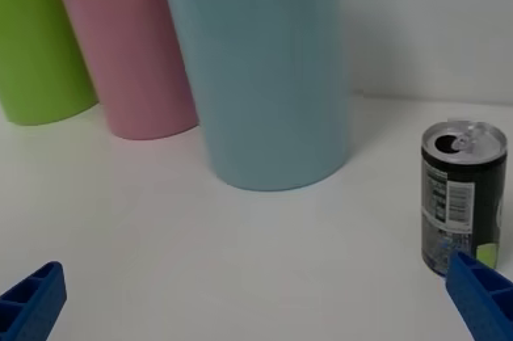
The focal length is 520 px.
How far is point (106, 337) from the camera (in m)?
0.363
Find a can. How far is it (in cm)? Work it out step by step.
Location: (462, 172)
Opposite edges: (423, 197), (501, 197)
Span in the image = 501 - 423 = 78 px
Real span: about 4.8 cm
Distance from the camera = focal length * real span / span in the image = 520 * 4.8 / 78 = 32.0 cm
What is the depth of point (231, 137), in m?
0.469
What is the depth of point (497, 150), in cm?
31.8
